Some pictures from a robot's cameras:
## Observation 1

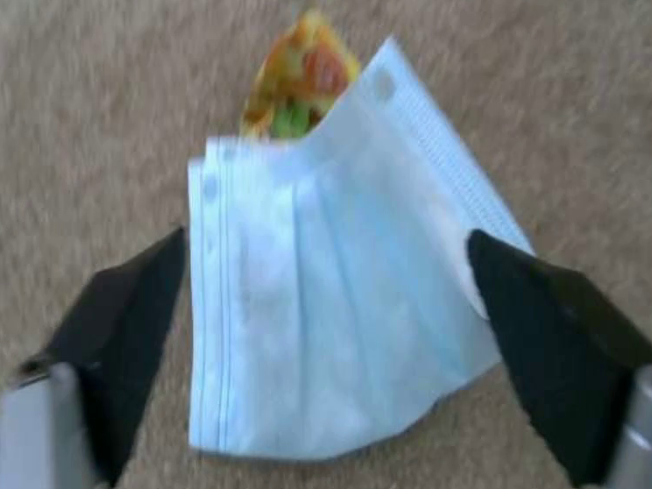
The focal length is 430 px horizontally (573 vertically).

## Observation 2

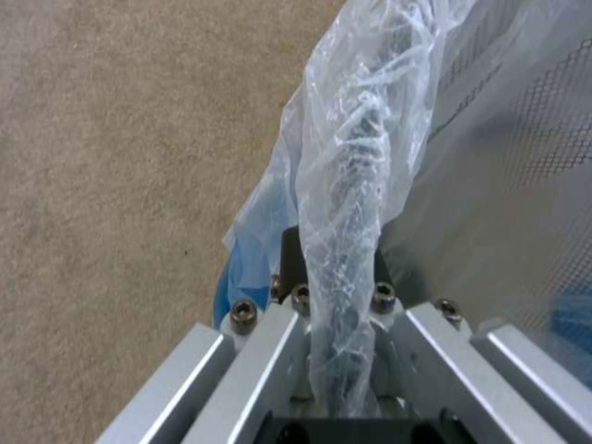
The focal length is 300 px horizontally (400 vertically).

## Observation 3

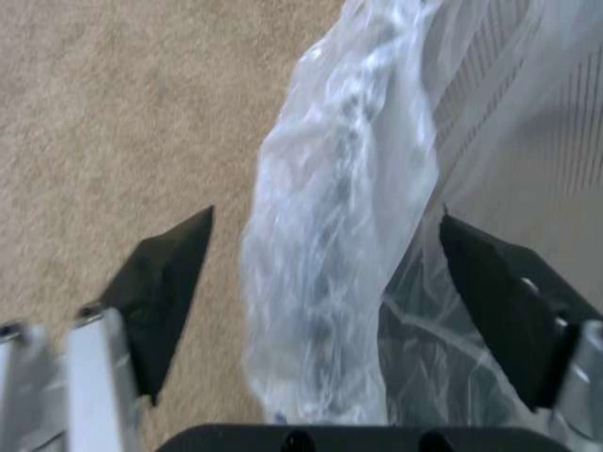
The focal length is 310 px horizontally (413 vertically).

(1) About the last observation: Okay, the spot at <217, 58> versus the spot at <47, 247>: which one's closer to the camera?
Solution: the spot at <47, 247>
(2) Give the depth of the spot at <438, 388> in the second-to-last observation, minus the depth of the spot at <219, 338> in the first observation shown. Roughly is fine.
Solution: -79 millimeters
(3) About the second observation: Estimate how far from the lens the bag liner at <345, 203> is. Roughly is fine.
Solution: about 99 millimeters
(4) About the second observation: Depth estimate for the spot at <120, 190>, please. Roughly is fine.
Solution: about 387 millimeters
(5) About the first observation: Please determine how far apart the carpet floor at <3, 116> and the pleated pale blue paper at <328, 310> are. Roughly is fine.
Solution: about 172 millimeters
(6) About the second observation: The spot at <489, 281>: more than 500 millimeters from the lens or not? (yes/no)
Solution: no
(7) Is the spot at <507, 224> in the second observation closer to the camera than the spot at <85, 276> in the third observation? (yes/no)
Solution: yes
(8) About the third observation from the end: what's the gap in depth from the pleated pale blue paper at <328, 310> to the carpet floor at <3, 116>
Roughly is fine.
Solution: about 34 millimeters
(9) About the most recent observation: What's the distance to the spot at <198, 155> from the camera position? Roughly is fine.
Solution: about 361 millimeters
